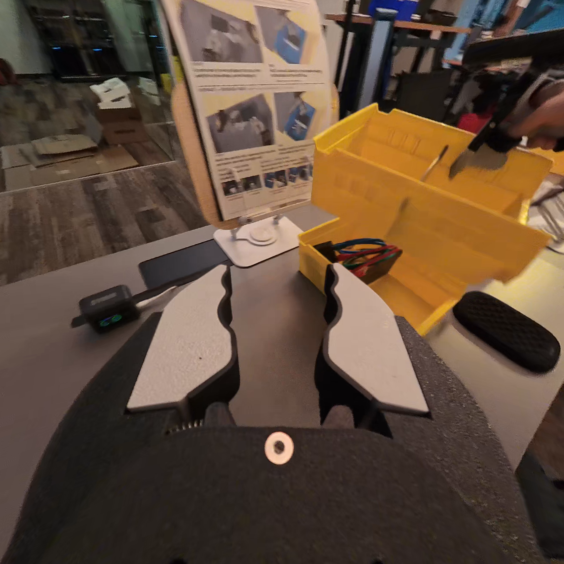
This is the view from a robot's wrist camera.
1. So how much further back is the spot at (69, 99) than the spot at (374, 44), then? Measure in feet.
10.0 feet.
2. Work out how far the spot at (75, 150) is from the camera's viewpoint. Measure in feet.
8.0 feet.
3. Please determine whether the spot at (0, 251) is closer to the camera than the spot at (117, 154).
Yes.
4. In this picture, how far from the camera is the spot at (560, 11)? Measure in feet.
11.7 feet.
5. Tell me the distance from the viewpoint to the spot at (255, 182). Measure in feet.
1.5 feet.
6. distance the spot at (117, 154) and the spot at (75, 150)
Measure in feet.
1.2 feet.
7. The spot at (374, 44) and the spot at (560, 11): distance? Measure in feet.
18.9 feet.
